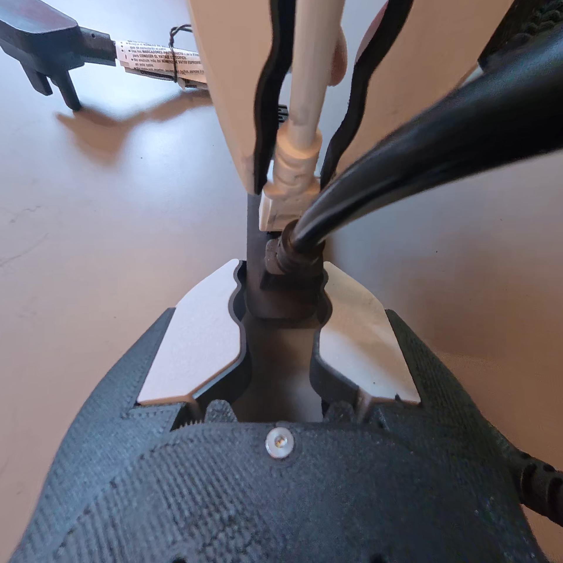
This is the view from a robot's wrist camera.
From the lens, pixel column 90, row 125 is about 15.6 centimeters away.
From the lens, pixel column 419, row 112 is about 6.4 centimeters away.
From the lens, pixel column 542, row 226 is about 18.1 centimeters away.
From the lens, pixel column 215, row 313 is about 9.0 centimeters away.
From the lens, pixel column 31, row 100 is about 15.4 centimeters away.
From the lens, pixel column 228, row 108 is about 6.9 centimeters away.
